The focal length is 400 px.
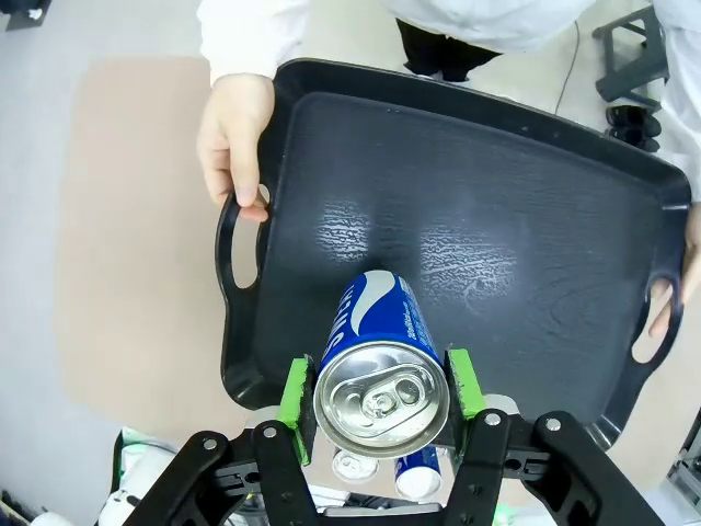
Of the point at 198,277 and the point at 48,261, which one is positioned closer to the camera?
the point at 198,277

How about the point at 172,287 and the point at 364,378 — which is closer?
the point at 364,378

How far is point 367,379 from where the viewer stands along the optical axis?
13.2 cm

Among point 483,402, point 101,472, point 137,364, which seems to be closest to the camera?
point 483,402

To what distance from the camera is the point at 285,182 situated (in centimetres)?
31.1

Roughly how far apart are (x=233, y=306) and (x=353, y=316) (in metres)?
0.161

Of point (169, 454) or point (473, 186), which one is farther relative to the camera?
point (169, 454)

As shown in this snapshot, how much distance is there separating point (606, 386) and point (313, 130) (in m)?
0.353

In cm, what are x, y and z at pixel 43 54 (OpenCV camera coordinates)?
(-150.7, -105.0, 131.5)

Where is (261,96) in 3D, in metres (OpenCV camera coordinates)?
(-0.061, -0.118, 0.252)

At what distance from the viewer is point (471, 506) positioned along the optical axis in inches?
2.90

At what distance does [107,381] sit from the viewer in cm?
55.7

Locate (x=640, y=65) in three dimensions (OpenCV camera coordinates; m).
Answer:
(0.987, -0.688, 0.958)

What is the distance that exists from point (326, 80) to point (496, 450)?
10.77 inches

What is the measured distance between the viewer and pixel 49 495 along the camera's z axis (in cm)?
178.3

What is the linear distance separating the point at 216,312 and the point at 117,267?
0.568ft

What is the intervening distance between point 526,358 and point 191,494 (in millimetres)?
297

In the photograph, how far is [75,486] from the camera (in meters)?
1.727

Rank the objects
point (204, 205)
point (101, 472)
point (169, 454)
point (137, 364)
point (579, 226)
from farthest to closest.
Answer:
point (101, 472), point (169, 454), point (137, 364), point (204, 205), point (579, 226)

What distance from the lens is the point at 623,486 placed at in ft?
0.223

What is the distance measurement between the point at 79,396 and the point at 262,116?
0.623m

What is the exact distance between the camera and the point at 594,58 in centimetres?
120.9

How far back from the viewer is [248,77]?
24.8cm
